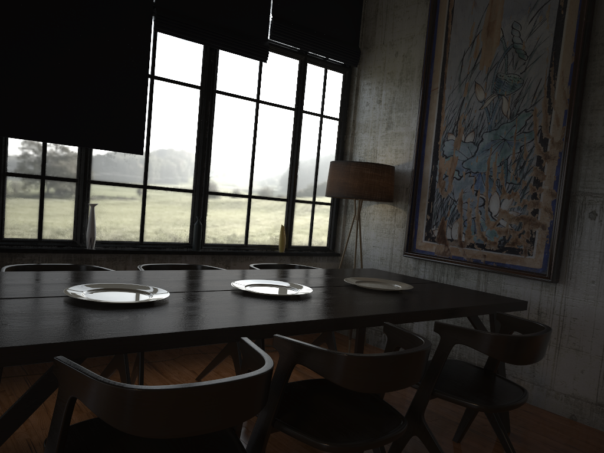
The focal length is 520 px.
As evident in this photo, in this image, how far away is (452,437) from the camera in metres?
3.75

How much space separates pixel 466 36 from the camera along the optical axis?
5137mm

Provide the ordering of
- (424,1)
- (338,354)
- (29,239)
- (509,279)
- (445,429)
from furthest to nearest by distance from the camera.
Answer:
(424,1)
(509,279)
(29,239)
(445,429)
(338,354)

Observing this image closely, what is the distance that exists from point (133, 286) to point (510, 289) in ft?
11.1

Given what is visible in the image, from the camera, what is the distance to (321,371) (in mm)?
2161

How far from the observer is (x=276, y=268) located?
4927mm

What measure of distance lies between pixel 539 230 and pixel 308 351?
3130mm

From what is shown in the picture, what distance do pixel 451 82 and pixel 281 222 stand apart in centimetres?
236

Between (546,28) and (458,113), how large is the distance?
1.05 m

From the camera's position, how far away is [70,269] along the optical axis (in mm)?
3771

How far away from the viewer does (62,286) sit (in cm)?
290

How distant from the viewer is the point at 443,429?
389cm

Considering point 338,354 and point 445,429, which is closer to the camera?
point 338,354

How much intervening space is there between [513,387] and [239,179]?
351cm

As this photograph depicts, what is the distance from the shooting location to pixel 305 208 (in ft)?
20.5

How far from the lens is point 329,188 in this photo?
221 inches

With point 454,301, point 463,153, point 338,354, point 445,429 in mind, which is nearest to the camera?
point 338,354

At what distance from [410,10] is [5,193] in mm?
4486

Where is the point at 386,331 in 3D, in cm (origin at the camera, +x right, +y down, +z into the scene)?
(45, 47, 277)

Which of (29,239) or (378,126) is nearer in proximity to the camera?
(29,239)

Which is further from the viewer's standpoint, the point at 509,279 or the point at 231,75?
the point at 231,75

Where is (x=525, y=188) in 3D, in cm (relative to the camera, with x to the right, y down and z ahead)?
(198, -49, 462)

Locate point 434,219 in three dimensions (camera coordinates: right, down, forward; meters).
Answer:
(1.36, -0.24, 5.39)
